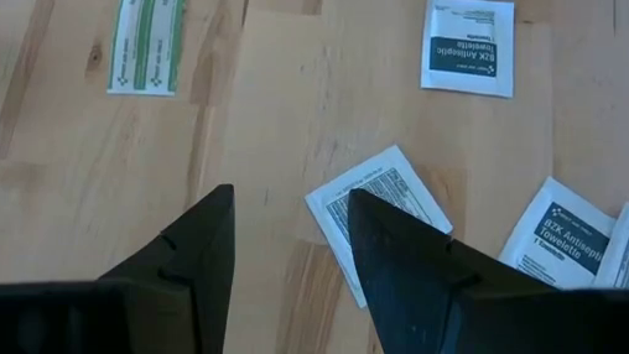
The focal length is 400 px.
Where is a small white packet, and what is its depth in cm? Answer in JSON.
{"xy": [469, 25], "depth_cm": 22.7}
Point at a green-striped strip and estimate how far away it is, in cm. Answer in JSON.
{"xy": [147, 8], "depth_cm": 24.1}
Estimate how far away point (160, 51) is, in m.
0.234
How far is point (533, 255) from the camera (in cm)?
19.6
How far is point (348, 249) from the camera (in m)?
0.200
